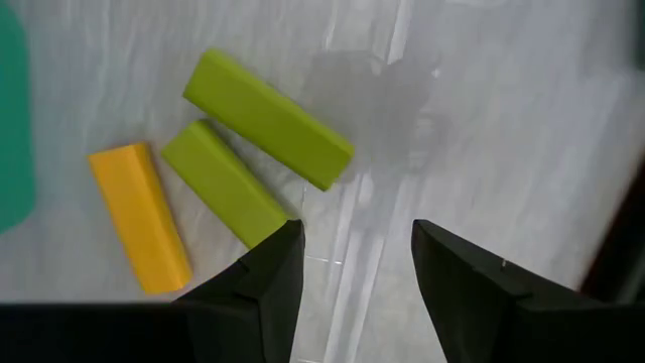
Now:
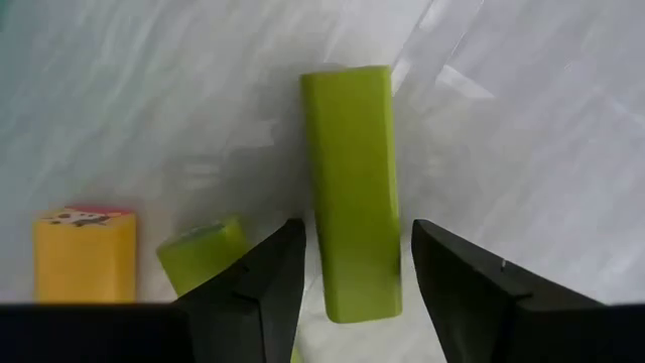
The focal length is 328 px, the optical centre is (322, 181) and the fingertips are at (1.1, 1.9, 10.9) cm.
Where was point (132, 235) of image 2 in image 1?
[148, 155]
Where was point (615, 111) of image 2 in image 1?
out of view
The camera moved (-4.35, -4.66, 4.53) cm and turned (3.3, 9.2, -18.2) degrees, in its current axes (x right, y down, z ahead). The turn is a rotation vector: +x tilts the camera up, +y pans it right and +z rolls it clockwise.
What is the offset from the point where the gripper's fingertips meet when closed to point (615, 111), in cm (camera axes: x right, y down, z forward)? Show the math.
Same point in image 1: out of view, so can't triangulate
Depth by eye ≈ 11.4 cm
Right of the camera = (x - centre x) × depth / focal length = (615 - 322) × 11.4 / 328 = 10.2 cm
Down from the camera = (y - centre y) × depth / focal length = (111 - 181) × 11.4 / 328 = -2.4 cm
From the fingertips = (right, down, depth) - fingertips = (10.2, -2.4, 11.4) - (1.1, 1.9, 10.9) = (9.1, -4.3, 0.5) cm
Between the fingers? no
